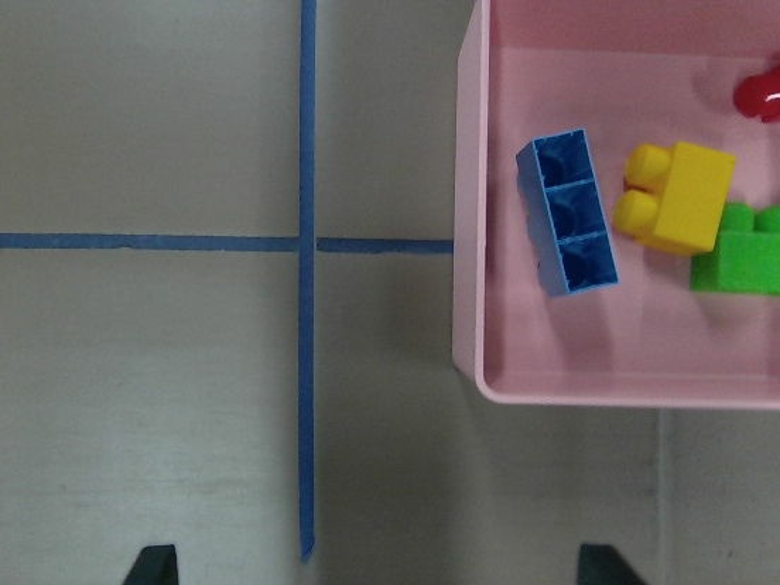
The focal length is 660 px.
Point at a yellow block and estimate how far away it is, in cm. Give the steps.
Pixel: (671, 204)
Opposite edges: (659, 249), (686, 144)
Size in the image = √((686 − 659)² + (249 − 144)²) = 108 px
Actual size ≈ 6.6 cm
Depth = focal length × actual size / size in the image = 660 × 6.6 / 108 = 40.3 cm
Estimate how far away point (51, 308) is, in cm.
43.4
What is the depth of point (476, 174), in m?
0.342
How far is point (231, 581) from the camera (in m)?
0.434
